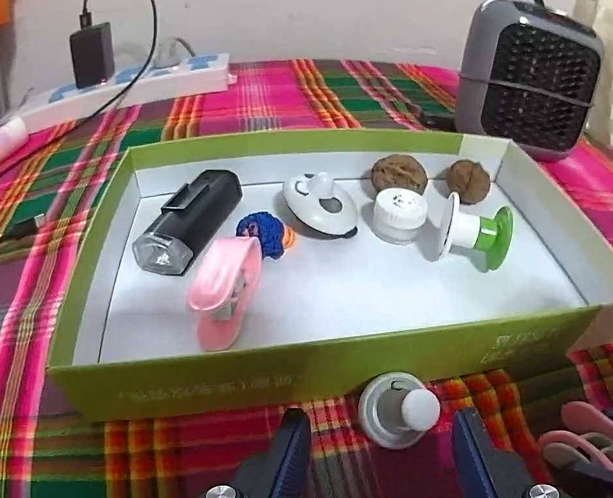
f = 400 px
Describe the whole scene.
A shallow box with green sides and a white inside sits on a colourful plaid cloth, holding a black flashlight, a pink clip-like item, two walnut-like objects and several small plastic pieces. Two dark gripper fingers are at the bottom edge, on either side of a small round object with a white knob. Behind the box are a power strip with a black adapter plugged in and a grey device with a black grille.
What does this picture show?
A robot gripper is near a small white and grey knobbed object in front of a shallow green-edged box of small items on a plaid cloth.
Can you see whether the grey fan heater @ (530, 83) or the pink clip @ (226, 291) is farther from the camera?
grey fan heater
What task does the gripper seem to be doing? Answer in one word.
Grasping
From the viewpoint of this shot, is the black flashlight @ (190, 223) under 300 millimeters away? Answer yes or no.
Yes
